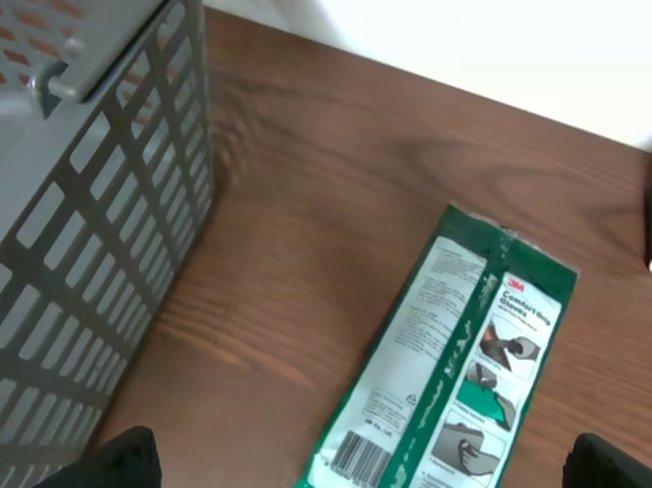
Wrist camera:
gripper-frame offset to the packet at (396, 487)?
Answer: Right 0.9 inches, down 8.6 inches and forward 7.5 inches.
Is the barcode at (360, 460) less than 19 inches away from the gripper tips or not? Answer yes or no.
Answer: Yes.
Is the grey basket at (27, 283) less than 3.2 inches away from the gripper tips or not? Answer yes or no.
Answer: No.
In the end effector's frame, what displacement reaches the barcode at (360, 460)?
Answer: Left 0.2 inches, down 8.1 inches and forward 7.9 inches.
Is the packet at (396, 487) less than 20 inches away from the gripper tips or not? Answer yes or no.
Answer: Yes.
